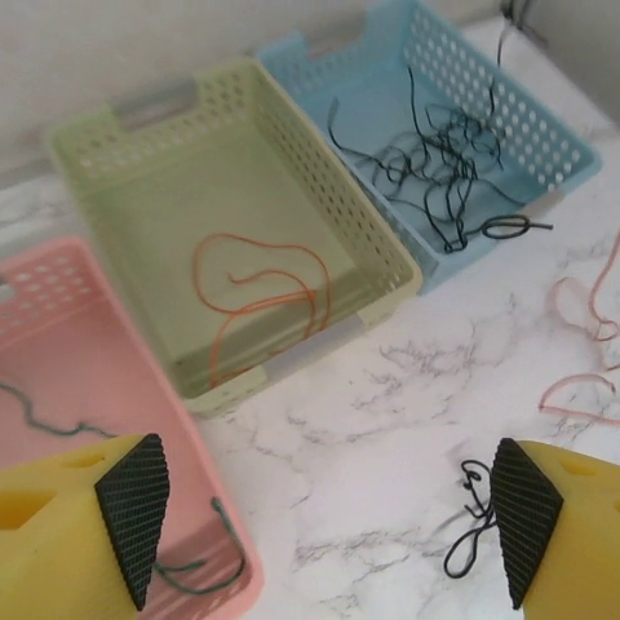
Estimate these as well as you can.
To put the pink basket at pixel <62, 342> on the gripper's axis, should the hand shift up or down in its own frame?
Down.
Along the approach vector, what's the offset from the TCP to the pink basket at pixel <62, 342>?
29.0 cm.
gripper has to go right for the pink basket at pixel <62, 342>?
No.
